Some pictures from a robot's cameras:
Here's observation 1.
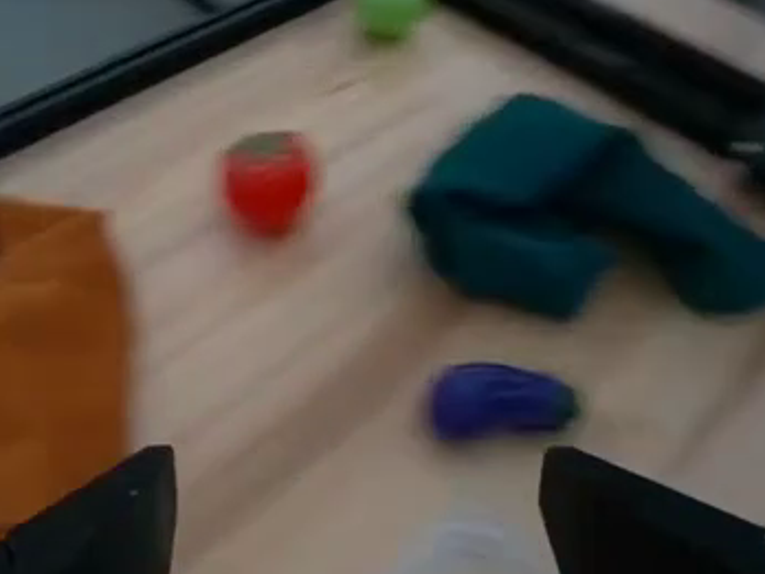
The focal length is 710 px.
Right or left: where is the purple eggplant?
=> Right.
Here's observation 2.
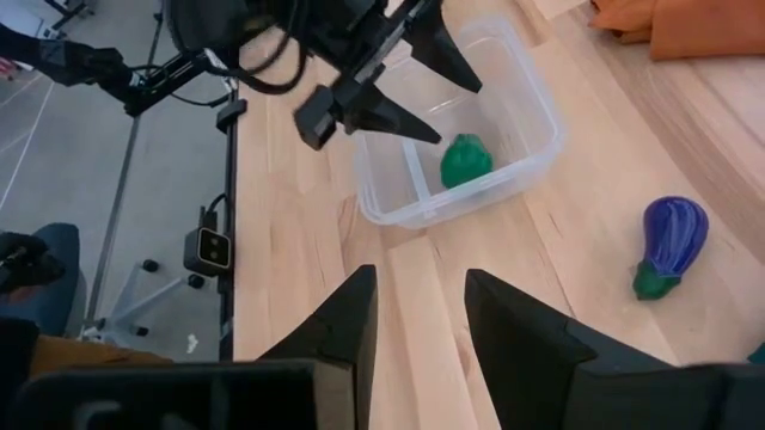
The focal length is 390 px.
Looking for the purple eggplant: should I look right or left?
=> Right.
